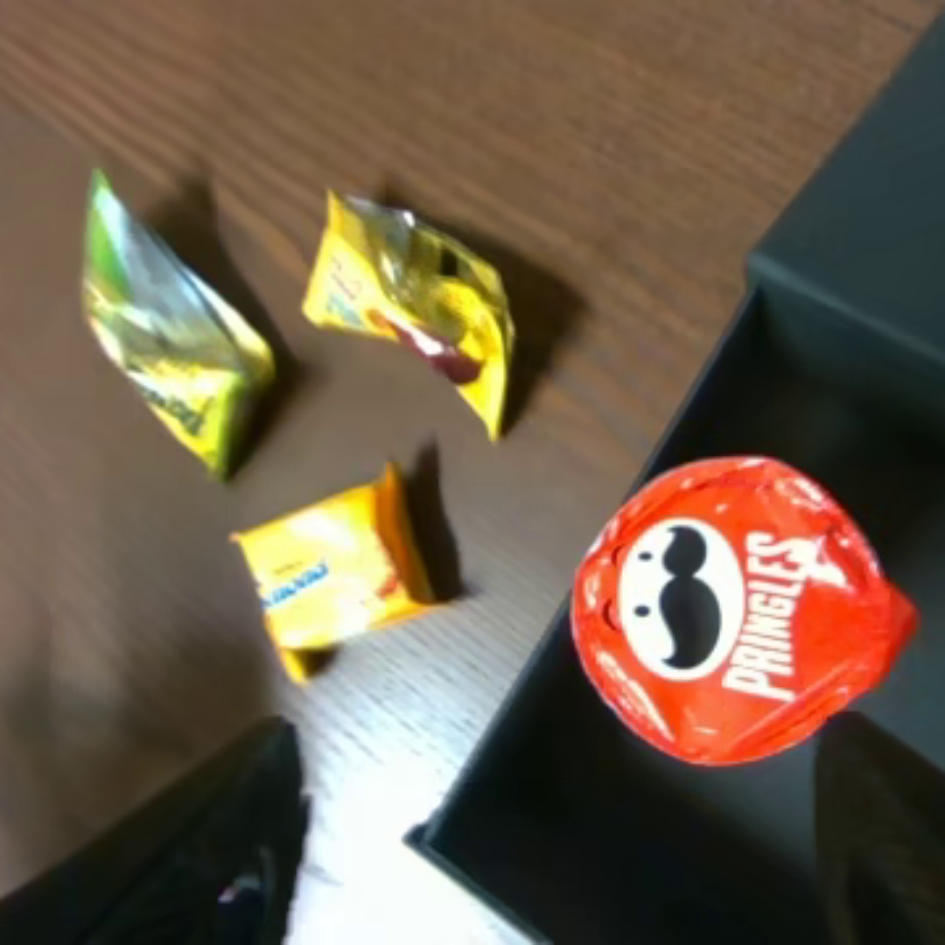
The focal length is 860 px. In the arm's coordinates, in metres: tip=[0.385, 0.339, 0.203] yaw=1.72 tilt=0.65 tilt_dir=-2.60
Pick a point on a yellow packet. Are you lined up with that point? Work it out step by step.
Yellow packet: pixel (405, 290)
Where the gripper would land if it went straight down: (674, 694)
Error right in the image: about -0.105 m
Error up in the image: about 0.132 m
Image right, in the arm's axes = (cos(yaw), sin(yaw)) = (cos(1.72), sin(1.72)) = (-0.149, 0.989)
Image up, in the arm's axes = (-sin(yaw), cos(yaw)) = (-0.989, -0.149)
Move = error right * image right + error up * image up = -0.105 * (-0.149, 0.989) + 0.132 * (-0.989, -0.149) = (-0.115, -0.124) m
Target = tip + move = (0.385, 0.339) + (-0.115, -0.124) = (0.270, 0.215) m
Length of the move = sqrt((-0.115)^2 + (-0.124)^2) = 0.169 m
Lined up (within 0.02 m)? 0.169 >= 0.02, so no
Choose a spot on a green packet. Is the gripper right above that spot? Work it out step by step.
Green packet: pixel (177, 339)
Where the gripper would land if it went straight down: (674, 694)
Error right in the image: about -0.203 m
Error up in the image: about 0.123 m
Image right, in the arm's axes = (cos(yaw), sin(yaw)) = (cos(1.72), sin(1.72)) = (-0.149, 0.989)
Image up, in the arm's axes = (-sin(yaw), cos(yaw)) = (-0.989, -0.149)
Move = error right * image right + error up * image up = -0.203 * (-0.149, 0.989) + 0.123 * (-0.989, -0.149) = (-0.091, -0.219) m
Target = tip + move = (0.385, 0.339) + (-0.091, -0.219) = (0.294, 0.120) m
Length of the move = sqrt((-0.091)^2 + (-0.219)^2) = 0.237 m
Lined up (within 0.02 m)? 0.237 >= 0.02, so no
